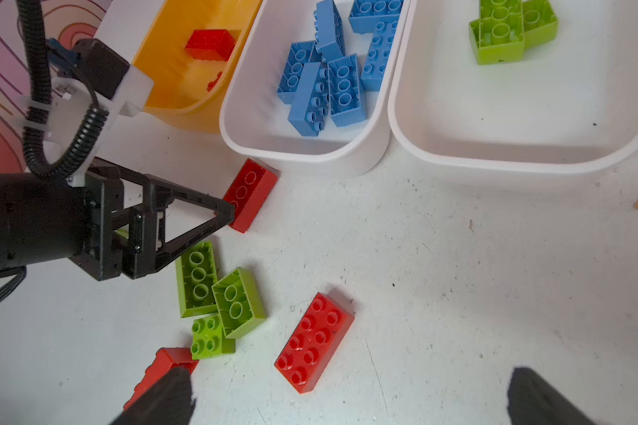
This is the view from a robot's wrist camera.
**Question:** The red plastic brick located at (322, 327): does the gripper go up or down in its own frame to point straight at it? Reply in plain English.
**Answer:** To aim directly at the red plastic brick located at (322, 327), the end effector must shift, in its own frame, down.

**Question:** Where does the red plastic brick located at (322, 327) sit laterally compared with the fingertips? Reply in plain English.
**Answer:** Close to 16mm to the left.

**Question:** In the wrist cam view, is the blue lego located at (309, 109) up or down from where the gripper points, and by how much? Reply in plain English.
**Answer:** You need 3mm up.

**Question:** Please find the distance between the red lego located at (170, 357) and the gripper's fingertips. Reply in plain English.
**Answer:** Looks like 267mm.

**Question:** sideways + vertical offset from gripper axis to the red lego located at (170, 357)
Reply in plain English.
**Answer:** The alignment correction needed for the red lego located at (170, 357) in the tool frame is 150mm to the left and 167mm down.

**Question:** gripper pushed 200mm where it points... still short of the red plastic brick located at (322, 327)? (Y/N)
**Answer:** N

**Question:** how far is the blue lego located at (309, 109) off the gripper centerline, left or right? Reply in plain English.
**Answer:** For the blue lego located at (309, 109): 32mm to the left.

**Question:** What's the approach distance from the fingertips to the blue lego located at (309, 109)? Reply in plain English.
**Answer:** 269mm more.

